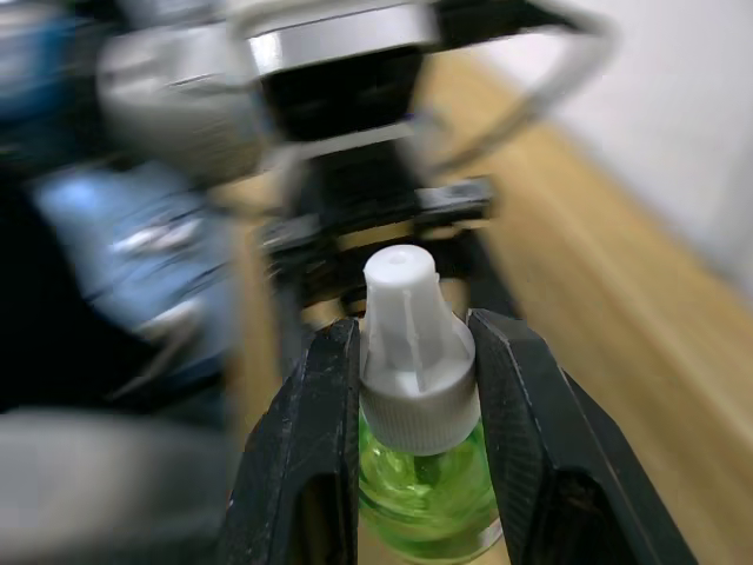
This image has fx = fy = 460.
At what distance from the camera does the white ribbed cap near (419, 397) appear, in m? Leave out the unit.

0.086

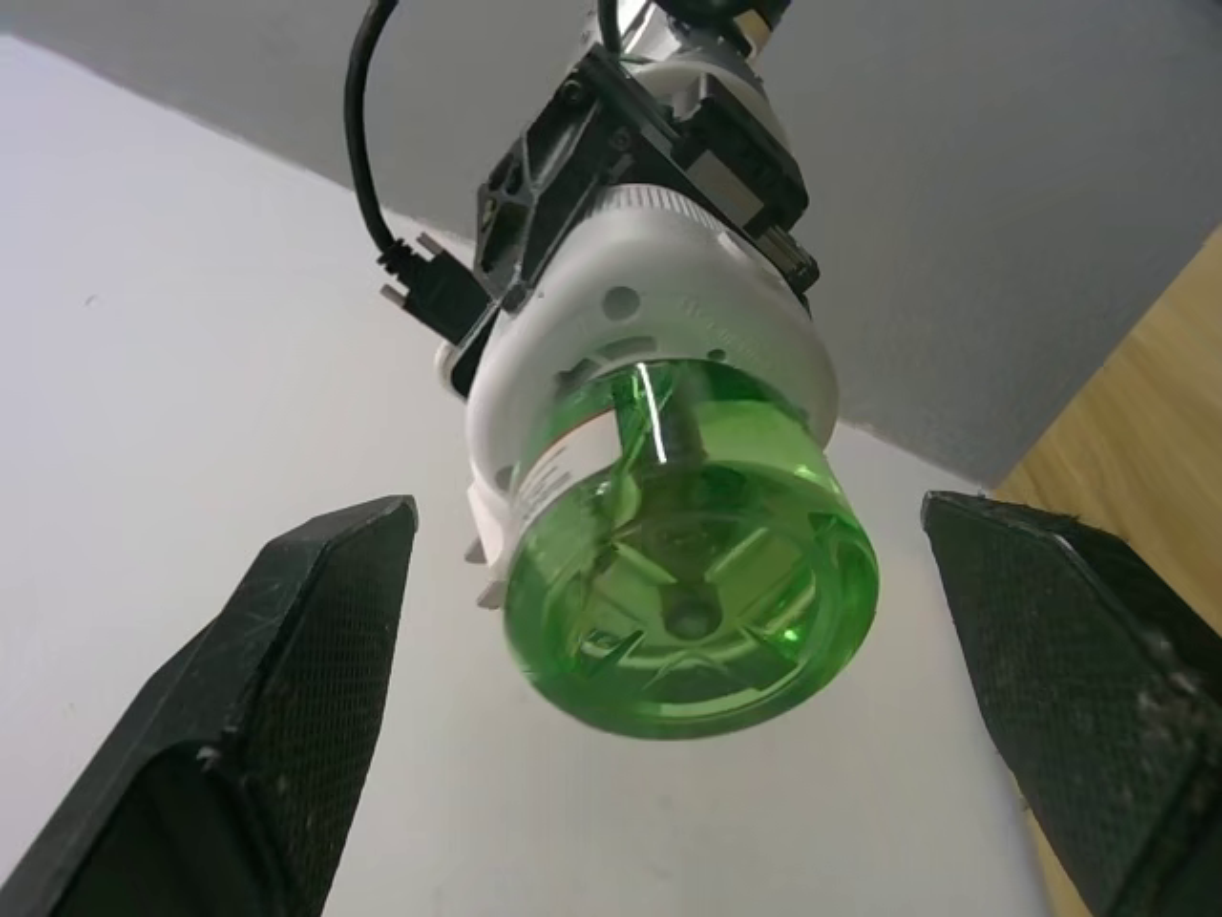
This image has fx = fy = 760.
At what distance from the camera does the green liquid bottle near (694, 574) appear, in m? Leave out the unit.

0.097

